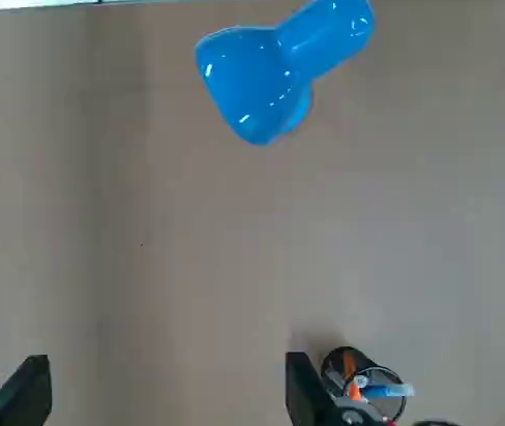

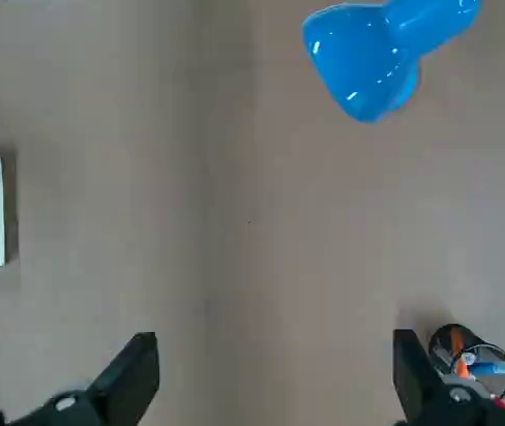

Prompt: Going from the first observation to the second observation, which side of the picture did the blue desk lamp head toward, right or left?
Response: Right.

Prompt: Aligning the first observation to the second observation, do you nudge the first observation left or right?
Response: Right.

